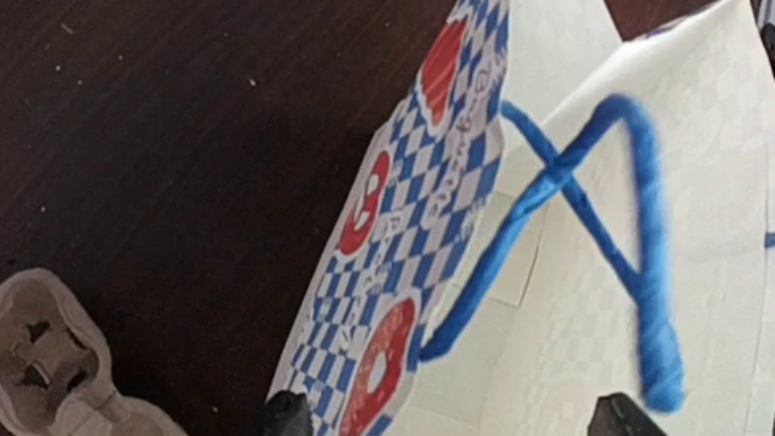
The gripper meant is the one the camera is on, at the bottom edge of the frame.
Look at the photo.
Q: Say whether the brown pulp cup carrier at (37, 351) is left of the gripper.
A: Yes
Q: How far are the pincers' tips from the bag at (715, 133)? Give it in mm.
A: 156 millimetres.
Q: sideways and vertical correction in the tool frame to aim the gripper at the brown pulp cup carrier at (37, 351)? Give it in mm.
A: Left: 301 millimetres, down: 168 millimetres.
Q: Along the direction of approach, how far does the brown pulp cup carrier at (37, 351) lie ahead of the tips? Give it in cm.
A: 13.6 centimetres.
